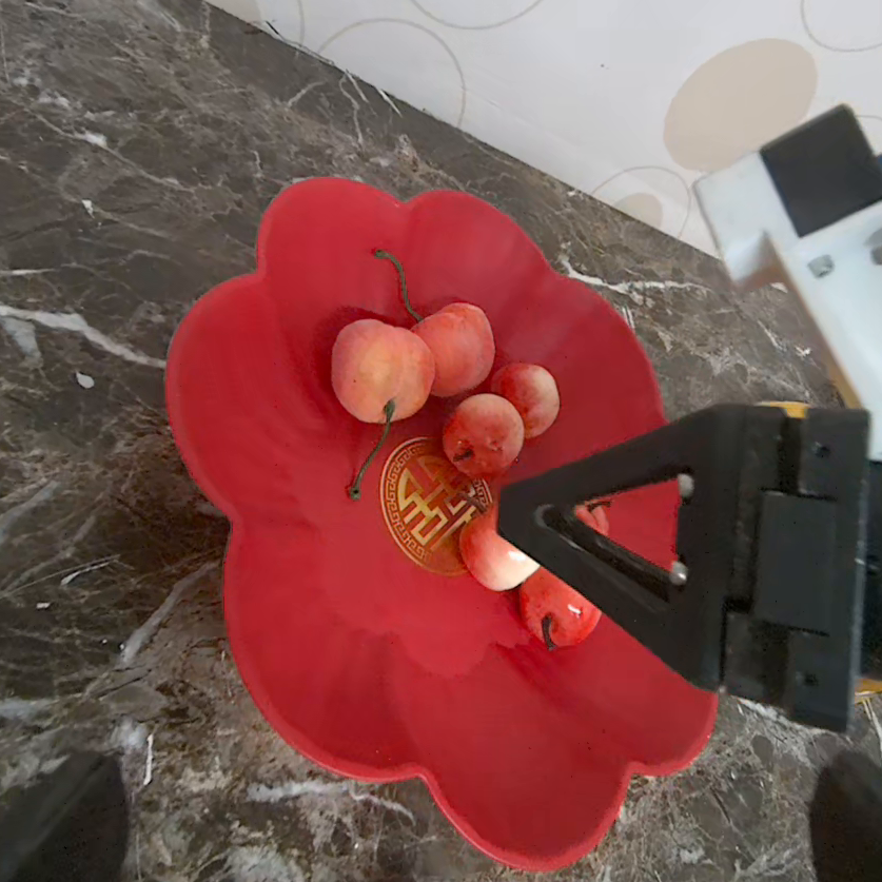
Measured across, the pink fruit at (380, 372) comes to forty-one millimetres.
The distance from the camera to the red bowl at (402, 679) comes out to two hundred fifty-seven millimetres.
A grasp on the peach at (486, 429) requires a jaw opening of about thirty-five millimetres.
